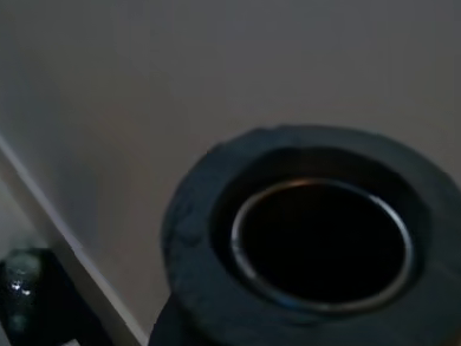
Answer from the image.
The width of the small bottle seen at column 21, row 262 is 5 centimeters.
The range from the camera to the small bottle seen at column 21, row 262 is 87 centimeters.
